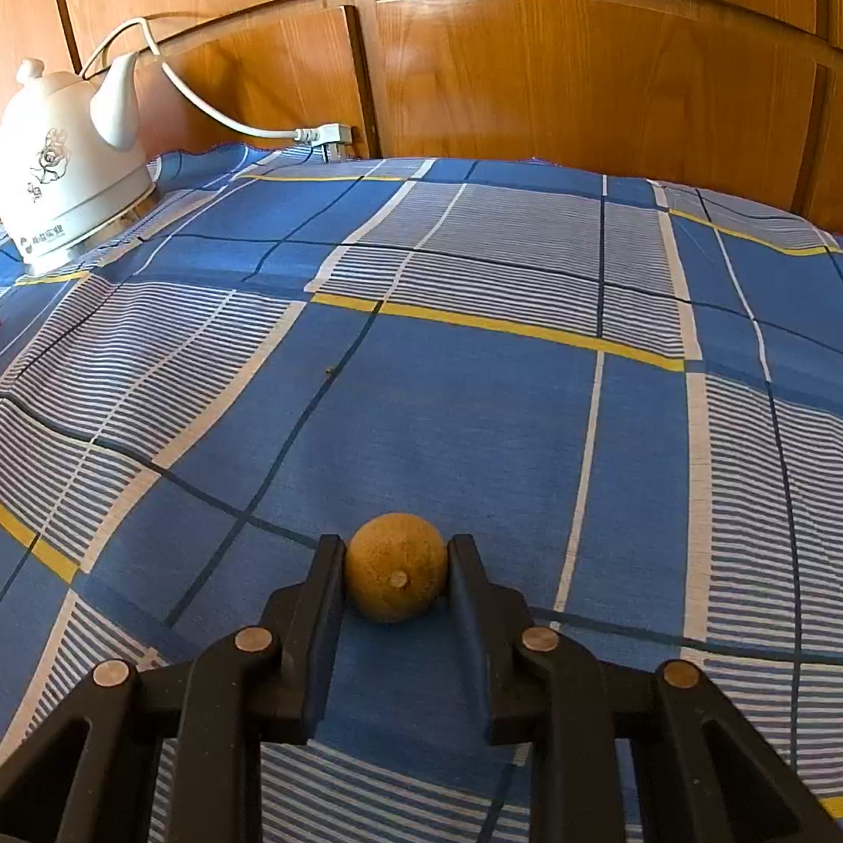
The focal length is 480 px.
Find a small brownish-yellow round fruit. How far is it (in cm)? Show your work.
Location: (394, 558)
Opposite edges: (396, 513), (396, 621)
Span in pixels = 621 − 513 = 108 px
Physical span ≈ 2.6 cm
Distance from the camera = focal length × physical span ÷ span in pixels = 480 × 2.6 ÷ 108 = 11.6 cm
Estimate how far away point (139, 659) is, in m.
0.105
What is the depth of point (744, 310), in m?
0.180
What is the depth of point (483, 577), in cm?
9.9
